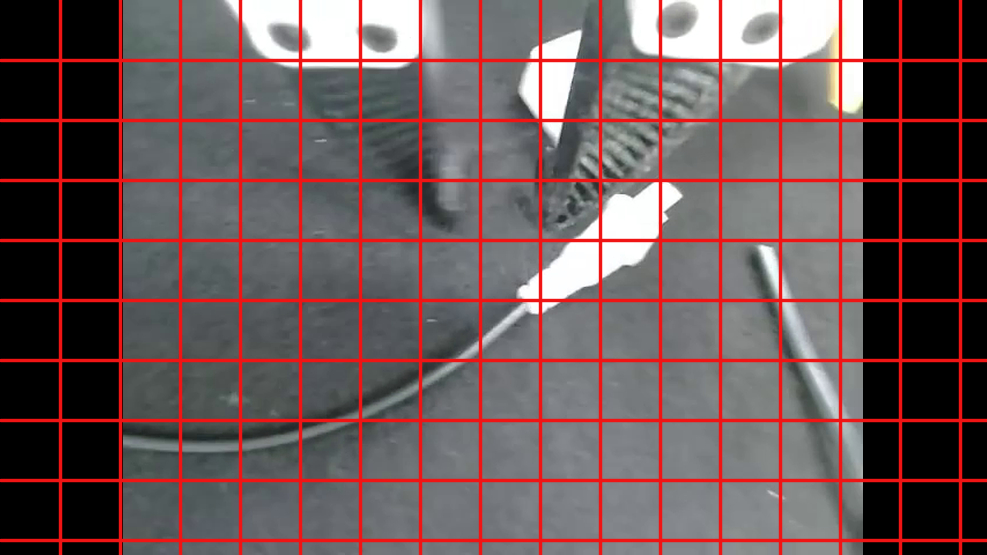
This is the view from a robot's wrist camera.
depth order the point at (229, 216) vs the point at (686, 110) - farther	point at (229, 216)
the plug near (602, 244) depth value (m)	0.148
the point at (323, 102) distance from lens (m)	0.087
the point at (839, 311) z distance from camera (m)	0.165
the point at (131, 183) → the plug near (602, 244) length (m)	0.124
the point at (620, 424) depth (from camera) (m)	0.139
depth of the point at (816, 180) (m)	0.181
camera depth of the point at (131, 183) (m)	0.133
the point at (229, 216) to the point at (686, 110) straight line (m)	0.112
